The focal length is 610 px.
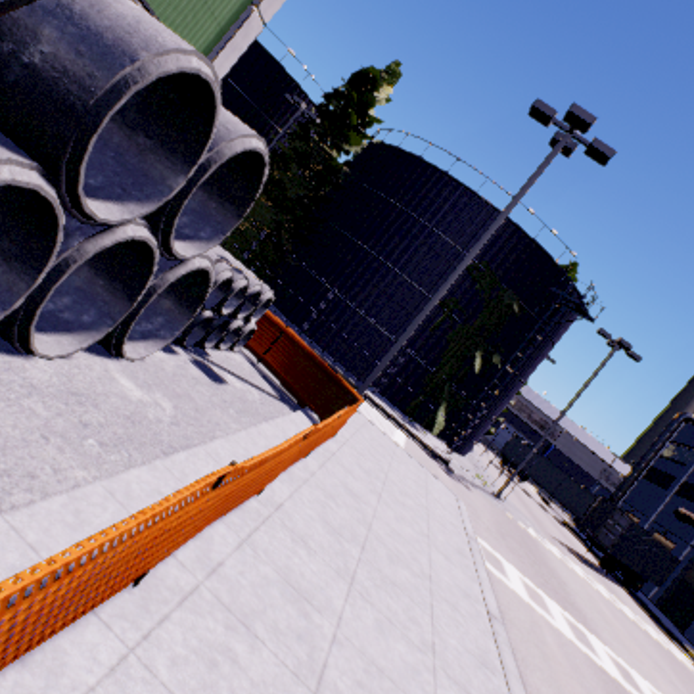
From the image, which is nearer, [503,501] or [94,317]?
[94,317]

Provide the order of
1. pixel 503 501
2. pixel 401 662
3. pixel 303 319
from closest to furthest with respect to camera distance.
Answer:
pixel 401 662 < pixel 503 501 < pixel 303 319

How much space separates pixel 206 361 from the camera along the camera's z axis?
498 inches

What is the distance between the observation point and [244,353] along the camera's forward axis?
649 inches

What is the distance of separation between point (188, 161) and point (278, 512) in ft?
14.5

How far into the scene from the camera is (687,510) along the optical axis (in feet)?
161

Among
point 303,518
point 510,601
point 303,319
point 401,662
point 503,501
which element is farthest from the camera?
point 303,319

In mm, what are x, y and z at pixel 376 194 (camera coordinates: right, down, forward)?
(1733, -9164, 35805)

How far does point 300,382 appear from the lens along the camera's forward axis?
15.6 meters

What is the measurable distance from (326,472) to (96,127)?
7712 millimetres

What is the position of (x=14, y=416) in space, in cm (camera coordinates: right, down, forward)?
(-304, 62, 560)

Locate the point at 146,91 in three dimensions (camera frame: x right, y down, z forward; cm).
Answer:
(-232, -298, 679)

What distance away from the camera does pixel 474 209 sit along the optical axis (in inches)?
1330

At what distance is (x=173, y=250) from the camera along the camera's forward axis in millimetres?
7840

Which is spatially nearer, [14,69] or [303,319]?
[14,69]

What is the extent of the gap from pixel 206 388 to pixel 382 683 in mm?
6110

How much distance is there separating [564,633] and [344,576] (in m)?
10.5

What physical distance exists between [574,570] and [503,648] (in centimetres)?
2242

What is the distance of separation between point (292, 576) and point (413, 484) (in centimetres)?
1055

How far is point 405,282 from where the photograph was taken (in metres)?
34.1

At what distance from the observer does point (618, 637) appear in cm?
2158

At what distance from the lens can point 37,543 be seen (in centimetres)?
421

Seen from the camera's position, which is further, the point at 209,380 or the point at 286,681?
the point at 209,380
